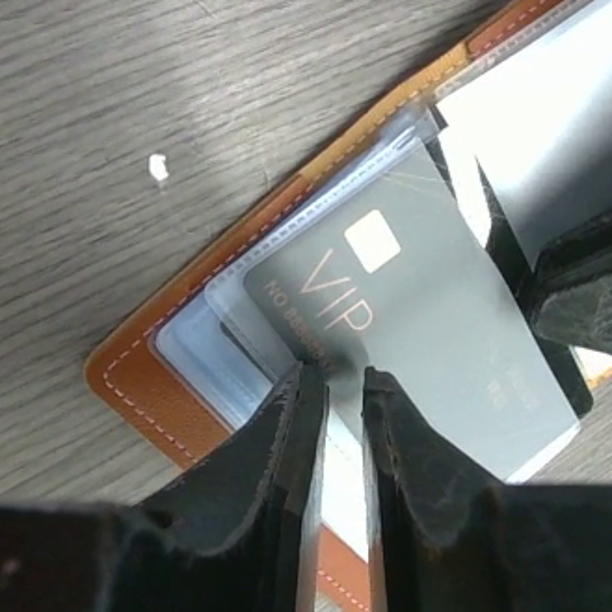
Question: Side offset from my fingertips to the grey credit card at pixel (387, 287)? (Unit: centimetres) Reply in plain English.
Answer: Laterally, the grey credit card at pixel (387, 287) lies away from the gripper tips by 1.0 cm to the right.

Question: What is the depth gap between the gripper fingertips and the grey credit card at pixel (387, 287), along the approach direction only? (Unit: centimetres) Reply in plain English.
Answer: Ignoring sideways offset, the grey credit card at pixel (387, 287) is ahead of the fingertips along the tool axis by 1.6 cm.

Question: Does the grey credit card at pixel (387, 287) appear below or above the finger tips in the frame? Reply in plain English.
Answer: In the frame, the grey credit card at pixel (387, 287) is above the finger tips.

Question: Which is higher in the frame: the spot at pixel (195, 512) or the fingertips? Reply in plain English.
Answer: In the frame, the fingertips appear higher than the spot at pixel (195, 512).

